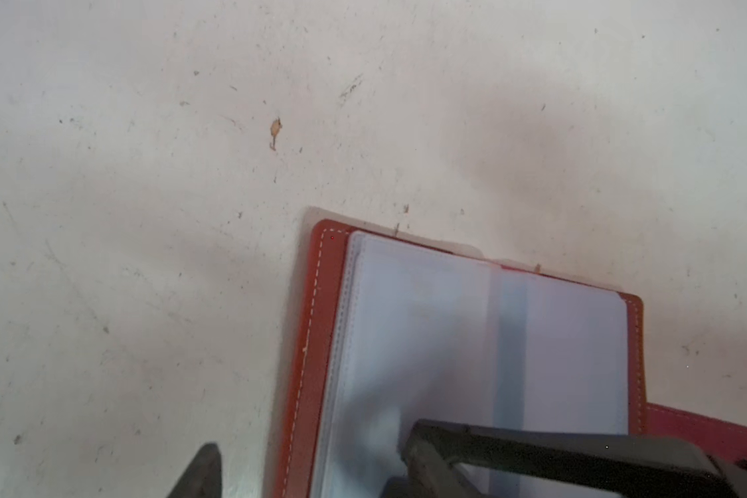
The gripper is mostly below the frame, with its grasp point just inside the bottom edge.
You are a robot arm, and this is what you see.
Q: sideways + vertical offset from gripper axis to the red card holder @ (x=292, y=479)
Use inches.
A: left by 0.2 and down by 1.7
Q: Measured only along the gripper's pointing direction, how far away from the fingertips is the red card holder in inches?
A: 1.2
